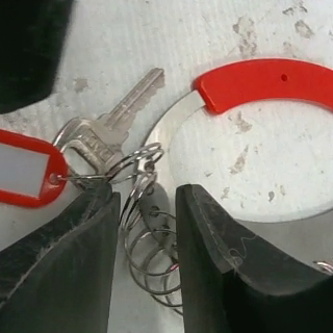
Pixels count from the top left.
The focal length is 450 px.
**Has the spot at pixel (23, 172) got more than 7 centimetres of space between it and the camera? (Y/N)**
Y

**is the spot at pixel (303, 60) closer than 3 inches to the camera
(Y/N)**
N

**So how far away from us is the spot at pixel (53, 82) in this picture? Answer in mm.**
Looks like 71 millimetres.

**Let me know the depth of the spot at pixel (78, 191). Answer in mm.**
Estimated at 156 millimetres.

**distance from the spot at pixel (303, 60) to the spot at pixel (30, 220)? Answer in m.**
roughly 0.132 metres

